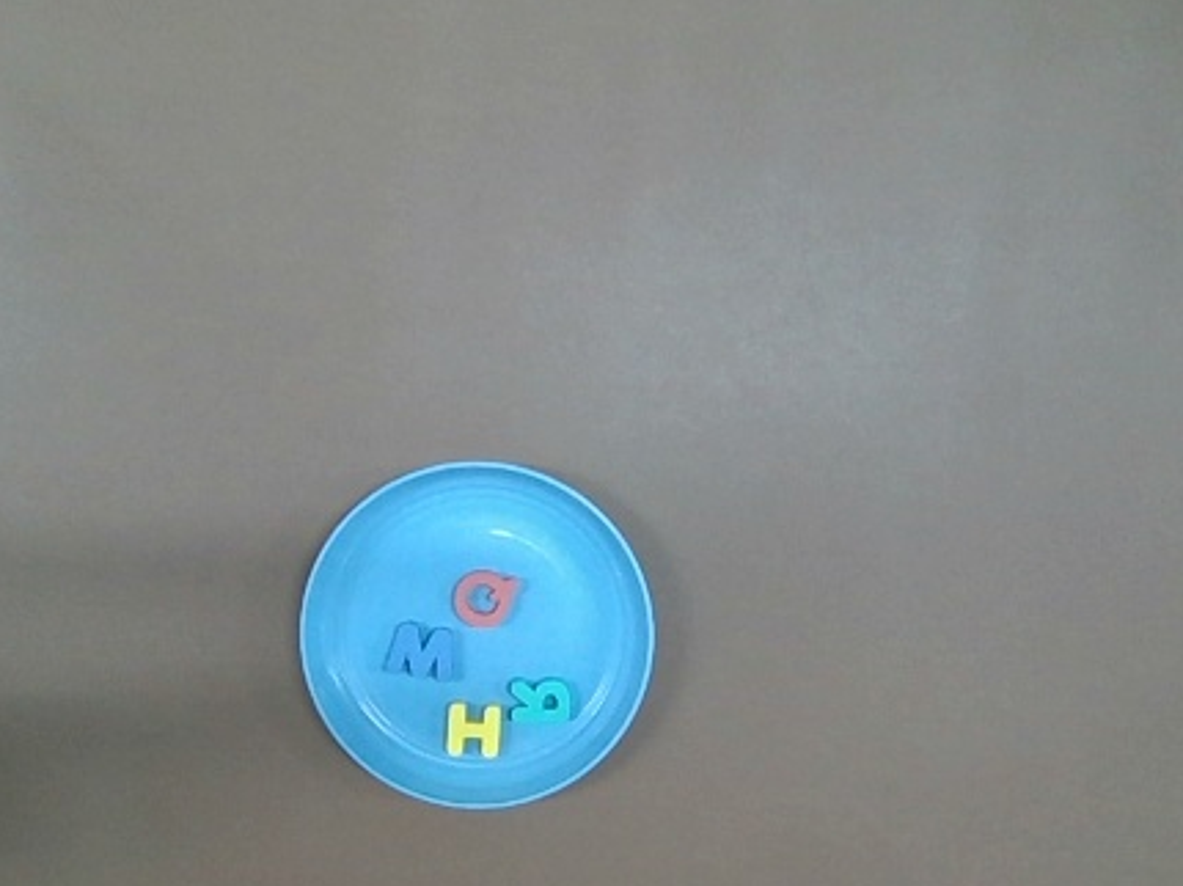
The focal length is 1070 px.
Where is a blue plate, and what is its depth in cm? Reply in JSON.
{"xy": [350, 689], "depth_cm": 60.7}
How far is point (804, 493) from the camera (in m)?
0.61
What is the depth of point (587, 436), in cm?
60.3
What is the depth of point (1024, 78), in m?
0.58
